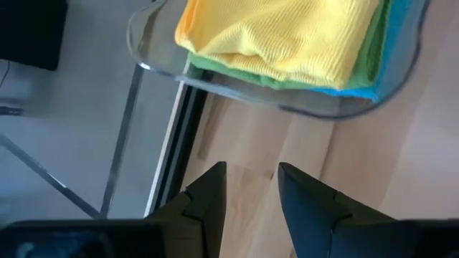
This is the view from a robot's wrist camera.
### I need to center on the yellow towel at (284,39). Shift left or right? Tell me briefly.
It's right for the yellow towel at (284,39).

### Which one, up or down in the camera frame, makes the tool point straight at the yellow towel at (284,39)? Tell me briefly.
In the picture, up.

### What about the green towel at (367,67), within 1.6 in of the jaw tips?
No

